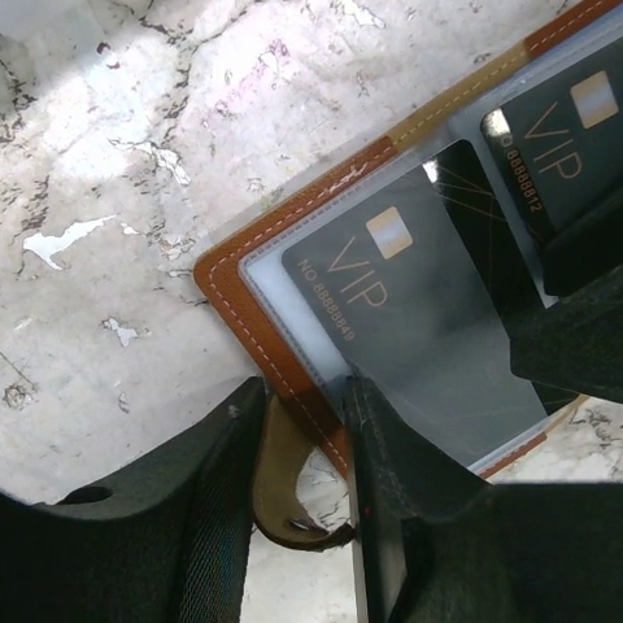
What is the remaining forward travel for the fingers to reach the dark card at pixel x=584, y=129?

Looks like 43 mm.

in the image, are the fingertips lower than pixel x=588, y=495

No.

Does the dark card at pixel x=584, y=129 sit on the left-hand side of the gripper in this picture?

no

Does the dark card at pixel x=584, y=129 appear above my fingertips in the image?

Yes.

